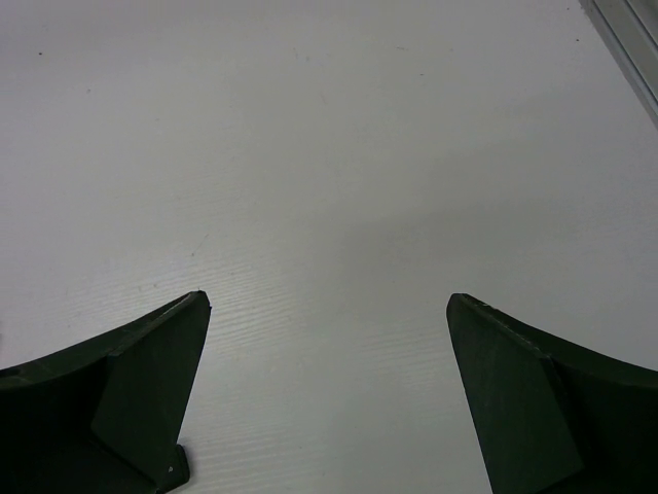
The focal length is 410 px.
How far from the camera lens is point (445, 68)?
36.1 centimetres

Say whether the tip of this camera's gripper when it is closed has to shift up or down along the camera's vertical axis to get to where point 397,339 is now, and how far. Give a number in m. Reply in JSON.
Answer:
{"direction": "down", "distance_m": 0.043}

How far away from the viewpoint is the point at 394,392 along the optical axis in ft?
0.868

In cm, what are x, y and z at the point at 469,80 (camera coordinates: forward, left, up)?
(35.3, -12.6, 14.4)

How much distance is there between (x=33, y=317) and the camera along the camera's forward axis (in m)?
0.304

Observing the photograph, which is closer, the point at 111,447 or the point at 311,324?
the point at 111,447

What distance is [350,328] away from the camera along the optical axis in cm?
28.2

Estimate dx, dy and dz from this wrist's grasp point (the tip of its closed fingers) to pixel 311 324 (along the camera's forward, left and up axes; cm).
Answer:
(13.7, 1.0, -3.5)

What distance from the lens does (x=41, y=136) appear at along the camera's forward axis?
36.8 cm

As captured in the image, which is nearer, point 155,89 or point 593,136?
point 593,136

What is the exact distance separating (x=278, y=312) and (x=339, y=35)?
10.64 inches

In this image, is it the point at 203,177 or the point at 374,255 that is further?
the point at 203,177

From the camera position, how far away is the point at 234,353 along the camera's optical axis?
28.2 centimetres

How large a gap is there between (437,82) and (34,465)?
371 mm

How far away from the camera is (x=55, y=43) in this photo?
0.412 meters

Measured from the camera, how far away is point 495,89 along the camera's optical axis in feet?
1.141

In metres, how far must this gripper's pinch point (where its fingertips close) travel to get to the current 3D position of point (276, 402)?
0.149

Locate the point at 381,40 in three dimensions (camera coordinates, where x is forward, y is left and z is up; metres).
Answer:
(0.379, -0.053, 0.192)

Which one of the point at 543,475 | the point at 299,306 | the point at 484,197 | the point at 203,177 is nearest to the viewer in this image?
the point at 543,475

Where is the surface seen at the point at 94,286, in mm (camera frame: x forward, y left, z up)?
(309, 178, -32)

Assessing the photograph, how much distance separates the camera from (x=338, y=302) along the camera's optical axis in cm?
29.0

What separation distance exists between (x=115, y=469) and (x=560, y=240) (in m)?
0.305

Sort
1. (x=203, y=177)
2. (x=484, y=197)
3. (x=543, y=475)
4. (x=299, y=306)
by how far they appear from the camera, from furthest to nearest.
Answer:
(x=203, y=177) → (x=484, y=197) → (x=299, y=306) → (x=543, y=475)

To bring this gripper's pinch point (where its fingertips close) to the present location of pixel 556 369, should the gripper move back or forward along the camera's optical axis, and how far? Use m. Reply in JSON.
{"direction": "back", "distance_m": 0.071}

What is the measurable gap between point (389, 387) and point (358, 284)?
2.88 inches

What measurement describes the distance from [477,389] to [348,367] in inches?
6.37
